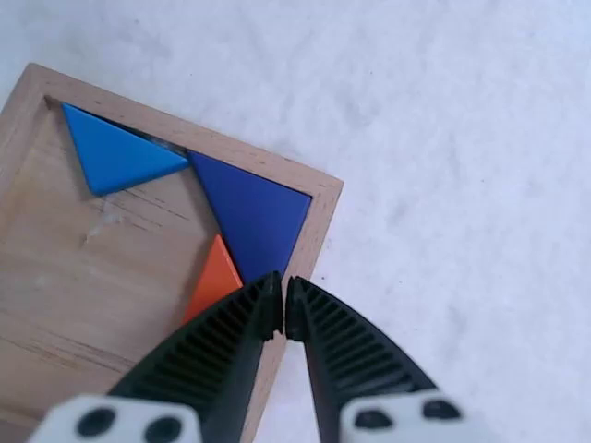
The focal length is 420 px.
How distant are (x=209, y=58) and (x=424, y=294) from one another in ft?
0.398

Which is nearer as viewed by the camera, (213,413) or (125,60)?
(213,413)

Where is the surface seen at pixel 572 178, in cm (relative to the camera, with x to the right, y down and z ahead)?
(11.5, -1.5, 17.2)

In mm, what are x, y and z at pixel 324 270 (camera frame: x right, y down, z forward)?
(13, 21, 155)

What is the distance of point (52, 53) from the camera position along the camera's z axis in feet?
0.511

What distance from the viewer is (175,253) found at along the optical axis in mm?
149

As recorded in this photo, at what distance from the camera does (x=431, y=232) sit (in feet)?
0.530

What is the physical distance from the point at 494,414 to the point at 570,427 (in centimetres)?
3.2

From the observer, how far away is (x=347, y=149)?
162mm

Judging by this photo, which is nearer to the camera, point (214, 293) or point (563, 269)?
point (214, 293)

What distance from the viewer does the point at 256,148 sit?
0.493 ft

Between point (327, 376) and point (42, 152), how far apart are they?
0.126 m

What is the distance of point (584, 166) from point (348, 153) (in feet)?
0.325

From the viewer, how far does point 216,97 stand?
0.522ft

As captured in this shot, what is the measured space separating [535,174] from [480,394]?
0.088 metres

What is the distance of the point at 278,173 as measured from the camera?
0.492 ft

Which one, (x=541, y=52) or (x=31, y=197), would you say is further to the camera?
(x=541, y=52)

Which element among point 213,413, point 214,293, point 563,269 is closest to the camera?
point 213,413

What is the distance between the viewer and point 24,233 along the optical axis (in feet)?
0.474

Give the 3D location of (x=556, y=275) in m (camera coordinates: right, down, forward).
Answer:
(0.105, 0.024, 0.166)

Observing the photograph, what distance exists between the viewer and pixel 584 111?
6.95 inches

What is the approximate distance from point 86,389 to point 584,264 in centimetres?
19.1

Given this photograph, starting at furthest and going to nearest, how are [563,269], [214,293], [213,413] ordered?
1. [563,269]
2. [214,293]
3. [213,413]
